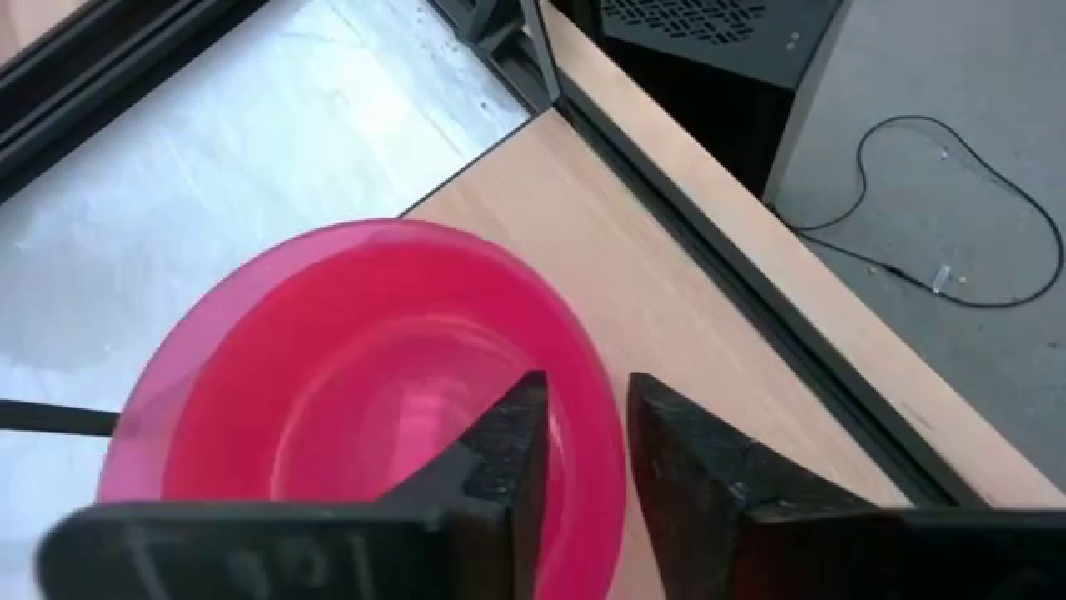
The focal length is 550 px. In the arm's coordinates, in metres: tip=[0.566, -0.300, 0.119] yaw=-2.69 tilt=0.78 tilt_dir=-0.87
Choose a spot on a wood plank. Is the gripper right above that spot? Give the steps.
Wood plank: pixel (983, 457)
Where the gripper would land: (596, 405)
Gap right in the picture ≈ 0.110 m
Gap up in the picture ≈ -0.005 m
Picture right, in the arm's axes = (cos(yaw), sin(yaw)) = (cos(-2.69), sin(-2.69)) = (-0.900, -0.436)
Picture up, in the arm's axes = (-sin(yaw), cos(yaw)) = (0.436, -0.900)
Move = gap right * picture right + gap up * picture up = 0.110 * (-0.900, -0.436) + (-0.005) * (0.436, -0.900) = (-0.101, -0.043) m
New position = tip + move = (0.566, -0.300) + (-0.101, -0.043) = (0.465, -0.343) m
Length of the move = sqrt((-0.101)^2 + (-0.043)^2) = 0.110 m
Lined up (within 0.02 m)? 0.110 >= 0.02, so no
